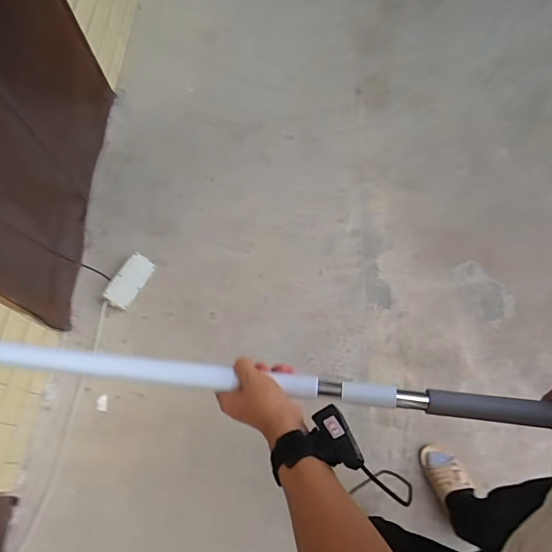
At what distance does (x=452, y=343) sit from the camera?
1541 mm

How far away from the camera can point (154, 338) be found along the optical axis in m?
1.50

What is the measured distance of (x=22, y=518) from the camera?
1.31m

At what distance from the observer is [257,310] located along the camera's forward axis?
1.56 m

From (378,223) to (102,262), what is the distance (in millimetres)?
1061

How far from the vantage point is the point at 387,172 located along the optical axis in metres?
1.85

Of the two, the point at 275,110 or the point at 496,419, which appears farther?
the point at 275,110

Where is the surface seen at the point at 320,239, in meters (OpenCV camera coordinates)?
(0.169, -0.142, 1.679)

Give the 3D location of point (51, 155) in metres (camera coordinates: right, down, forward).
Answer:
(-0.768, -0.413, 1.502)

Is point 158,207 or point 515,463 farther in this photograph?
point 158,207

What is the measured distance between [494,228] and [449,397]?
55.23 inches

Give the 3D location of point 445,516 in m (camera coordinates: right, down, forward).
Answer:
(0.501, 0.708, 1.312)

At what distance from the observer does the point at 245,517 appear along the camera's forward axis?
1.30 m

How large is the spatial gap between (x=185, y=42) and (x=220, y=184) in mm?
606

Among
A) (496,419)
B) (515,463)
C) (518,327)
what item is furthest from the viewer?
(518,327)

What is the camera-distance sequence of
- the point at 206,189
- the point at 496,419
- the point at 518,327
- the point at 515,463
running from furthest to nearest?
the point at 206,189
the point at 518,327
the point at 515,463
the point at 496,419

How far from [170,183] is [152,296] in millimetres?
504

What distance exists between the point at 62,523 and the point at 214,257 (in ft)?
3.12

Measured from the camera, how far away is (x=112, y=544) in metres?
1.28

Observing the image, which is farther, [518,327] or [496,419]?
[518,327]

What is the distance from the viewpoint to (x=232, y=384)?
596 mm

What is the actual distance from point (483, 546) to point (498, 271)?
0.94 m

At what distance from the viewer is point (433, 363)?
1506mm
